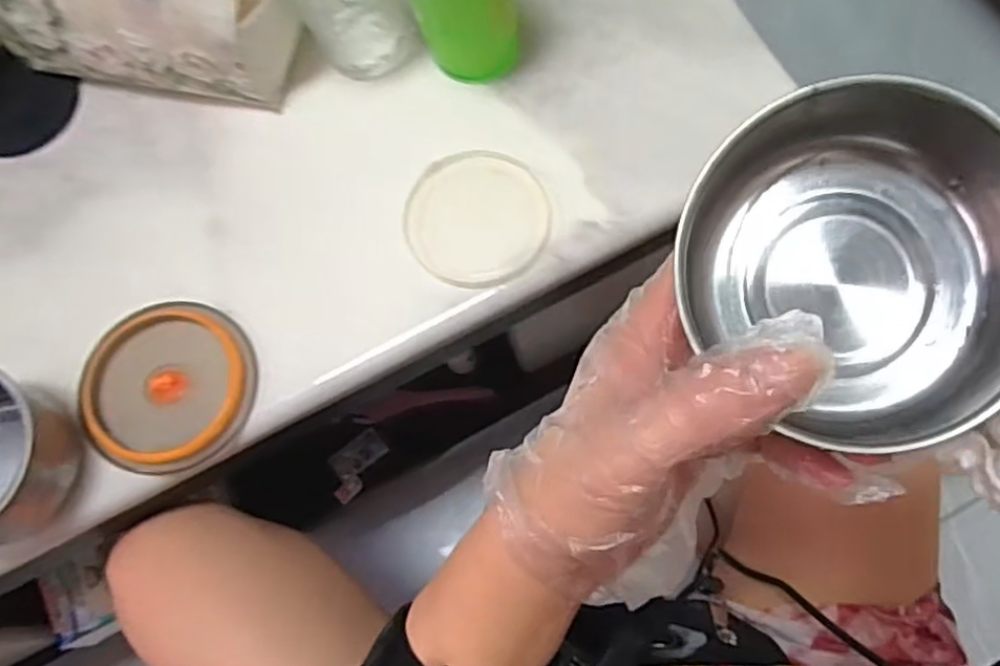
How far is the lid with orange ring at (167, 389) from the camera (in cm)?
48.4
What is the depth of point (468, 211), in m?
0.51
